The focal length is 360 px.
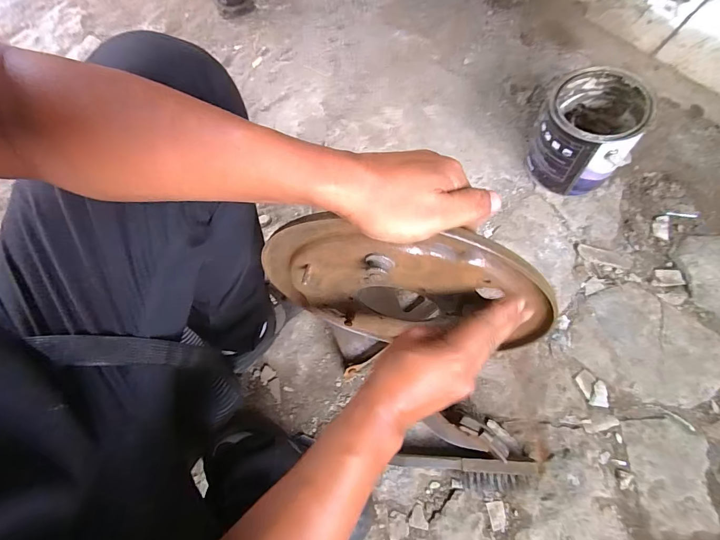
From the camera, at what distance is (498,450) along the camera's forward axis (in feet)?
1.644

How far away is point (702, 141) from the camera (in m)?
0.713

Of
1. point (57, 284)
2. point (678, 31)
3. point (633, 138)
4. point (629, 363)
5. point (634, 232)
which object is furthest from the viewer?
point (678, 31)

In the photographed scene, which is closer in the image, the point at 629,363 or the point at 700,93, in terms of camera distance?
the point at 629,363

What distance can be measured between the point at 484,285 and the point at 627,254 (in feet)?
1.734

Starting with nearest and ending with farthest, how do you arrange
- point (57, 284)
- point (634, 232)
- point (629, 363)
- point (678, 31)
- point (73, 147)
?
point (73, 147) < point (57, 284) < point (629, 363) < point (634, 232) < point (678, 31)

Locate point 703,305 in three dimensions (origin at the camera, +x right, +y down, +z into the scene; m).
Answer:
(0.600, 0.061, 0.623)

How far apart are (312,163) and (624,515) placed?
0.689 m

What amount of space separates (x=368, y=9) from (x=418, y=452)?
0.930 meters

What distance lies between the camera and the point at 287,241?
359 mm

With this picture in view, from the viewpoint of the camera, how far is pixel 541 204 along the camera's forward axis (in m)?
0.673

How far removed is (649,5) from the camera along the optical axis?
2.639 ft

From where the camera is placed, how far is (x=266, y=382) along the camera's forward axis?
24.26 inches

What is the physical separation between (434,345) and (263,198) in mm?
174

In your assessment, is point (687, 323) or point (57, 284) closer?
point (57, 284)

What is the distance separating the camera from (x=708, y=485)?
541 mm

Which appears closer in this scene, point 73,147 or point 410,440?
point 73,147

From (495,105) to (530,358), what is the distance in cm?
51.8

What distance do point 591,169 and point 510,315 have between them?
1.426 feet

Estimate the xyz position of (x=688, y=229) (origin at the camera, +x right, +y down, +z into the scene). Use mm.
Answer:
(623, -77, 676)

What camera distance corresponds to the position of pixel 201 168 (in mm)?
233

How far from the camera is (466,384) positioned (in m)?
0.285

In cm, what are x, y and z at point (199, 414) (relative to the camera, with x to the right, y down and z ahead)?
(-22.9, 20.6, 50.7)
